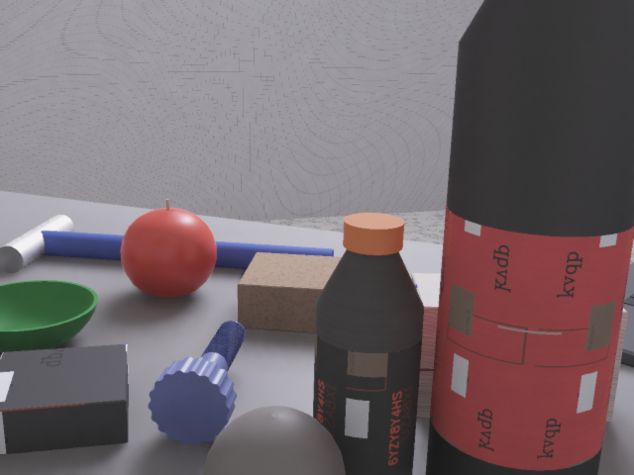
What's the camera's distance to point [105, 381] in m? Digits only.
0.466
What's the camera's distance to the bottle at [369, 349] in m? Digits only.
0.377
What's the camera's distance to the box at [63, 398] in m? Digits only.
0.446
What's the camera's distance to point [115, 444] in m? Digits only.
0.452
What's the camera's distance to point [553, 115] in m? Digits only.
0.321
